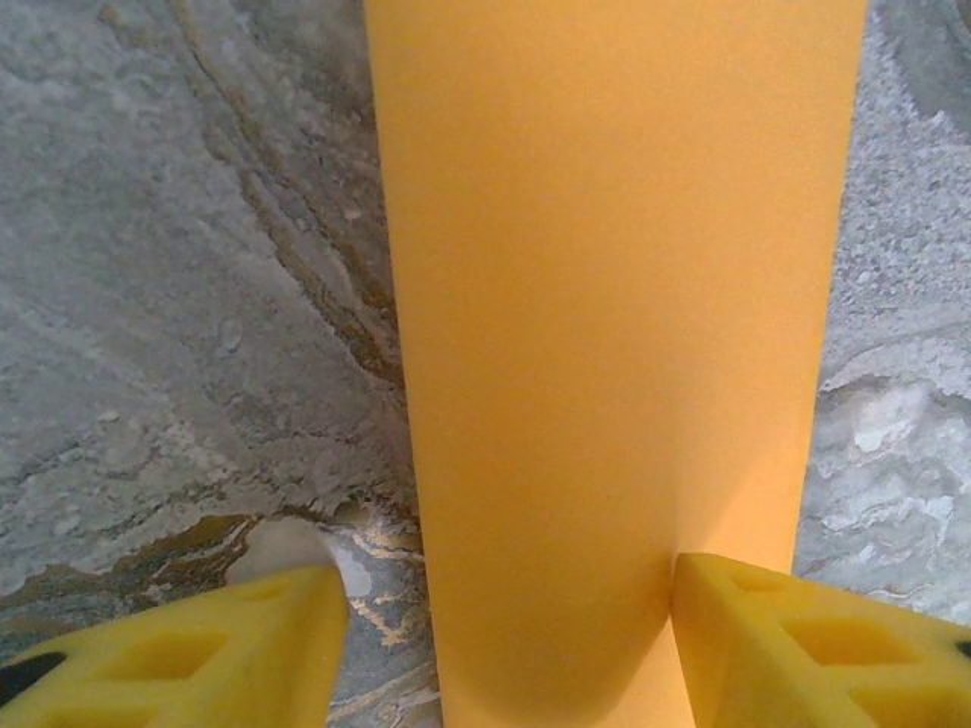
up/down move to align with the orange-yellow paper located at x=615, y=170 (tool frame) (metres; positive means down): -0.061
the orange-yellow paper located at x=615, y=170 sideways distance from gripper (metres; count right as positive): 0.014
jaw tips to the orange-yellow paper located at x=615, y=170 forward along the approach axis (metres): 0.012
